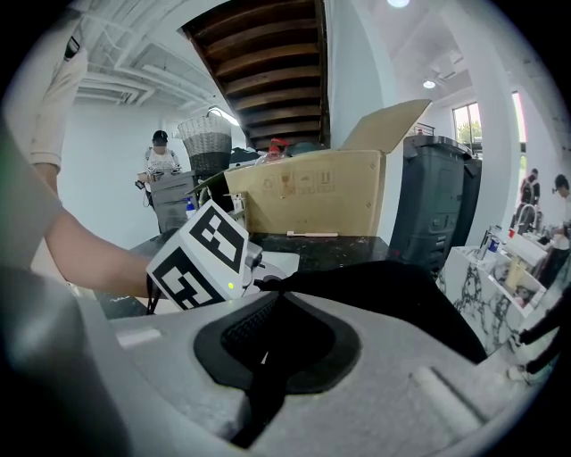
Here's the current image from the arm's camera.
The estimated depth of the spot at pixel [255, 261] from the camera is 0.143 m.
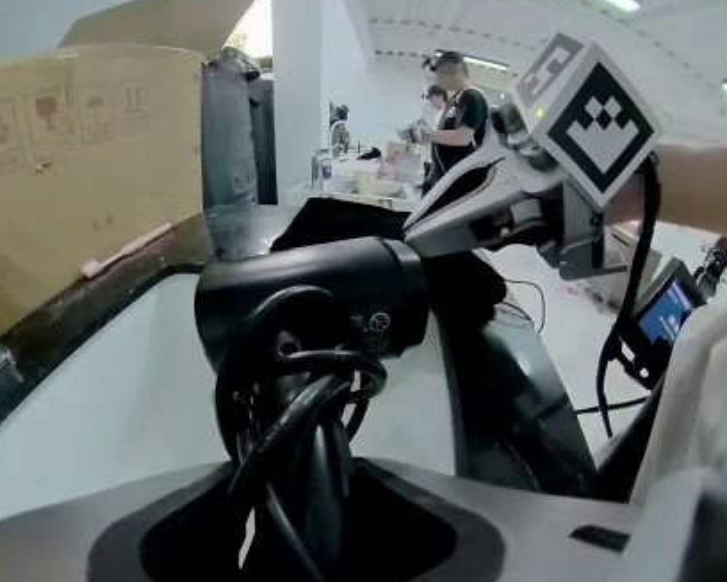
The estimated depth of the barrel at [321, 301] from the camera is 0.109 m.
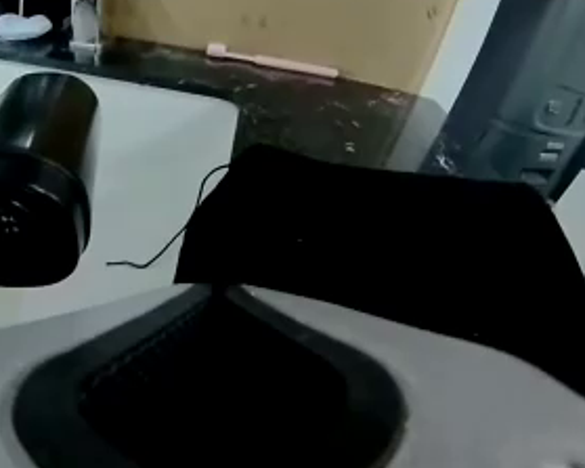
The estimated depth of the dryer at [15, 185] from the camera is 0.083 m.
